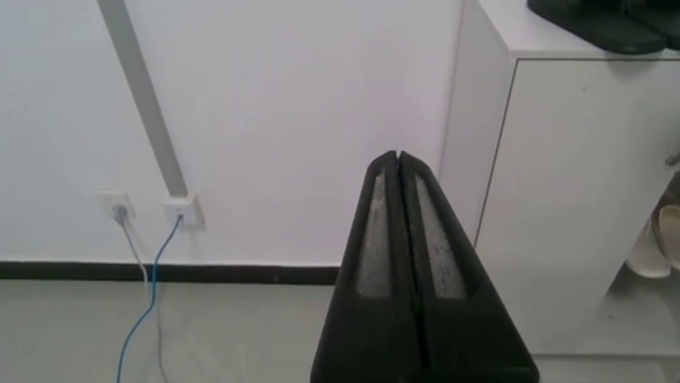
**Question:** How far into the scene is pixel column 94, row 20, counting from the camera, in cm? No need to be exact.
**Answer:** 61

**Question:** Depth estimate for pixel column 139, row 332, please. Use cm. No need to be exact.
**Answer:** 91

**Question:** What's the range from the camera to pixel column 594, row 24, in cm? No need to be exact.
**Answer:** 39

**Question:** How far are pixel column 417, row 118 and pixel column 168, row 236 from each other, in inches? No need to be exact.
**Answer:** 22

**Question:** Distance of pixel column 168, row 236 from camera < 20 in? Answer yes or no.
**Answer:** No

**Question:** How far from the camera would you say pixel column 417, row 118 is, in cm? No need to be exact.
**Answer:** 70

